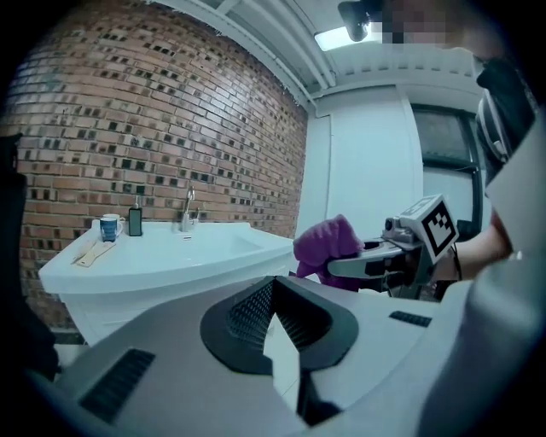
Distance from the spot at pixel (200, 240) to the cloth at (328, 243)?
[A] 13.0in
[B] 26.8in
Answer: B
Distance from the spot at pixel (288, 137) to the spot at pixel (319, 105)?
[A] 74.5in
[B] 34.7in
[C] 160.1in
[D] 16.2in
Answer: B
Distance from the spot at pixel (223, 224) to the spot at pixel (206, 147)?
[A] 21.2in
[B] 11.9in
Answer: A
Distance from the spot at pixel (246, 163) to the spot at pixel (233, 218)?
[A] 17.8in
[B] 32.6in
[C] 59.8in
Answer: A
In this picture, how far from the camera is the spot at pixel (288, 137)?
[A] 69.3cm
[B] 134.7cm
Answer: B
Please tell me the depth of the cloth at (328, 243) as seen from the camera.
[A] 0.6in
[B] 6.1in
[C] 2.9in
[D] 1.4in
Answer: B
